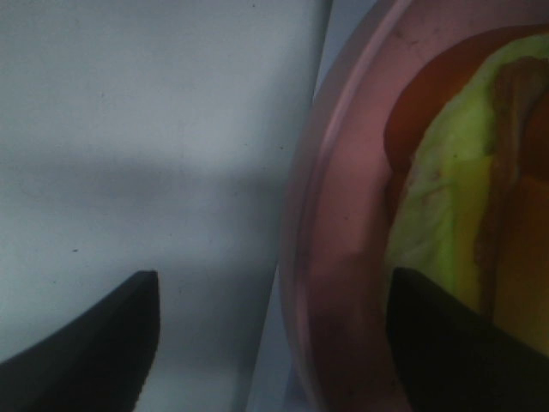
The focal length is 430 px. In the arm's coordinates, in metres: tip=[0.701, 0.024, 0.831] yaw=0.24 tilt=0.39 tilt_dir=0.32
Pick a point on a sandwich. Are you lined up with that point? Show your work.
Sandwich: at (446, 197)
Where the gripper would land: (274, 301)
Error right in the picture ≈ 0.053 m
Error up in the picture ≈ 0.025 m
Picture right, in the arm's axes = (cos(yaw), sin(yaw)) = (cos(0.24), sin(0.24)) = (0.971, 0.238)
Picture up, in the arm's axes = (-sin(yaw), cos(yaw)) = (-0.238, 0.971)
Move = error right · picture right + error up · picture up = 0.053 · (0.971, 0.238) + 0.025 · (-0.238, 0.971) = (0.046, 0.037) m
Target = tip + move = (0.701, 0.024) + (0.046, 0.037) = (0.747, 0.061) m
Length of the move = √(0.046² + 0.037²) = 0.059 m
Lined up (within 0.02 m)? 0.059 ≥ 0.02, so no
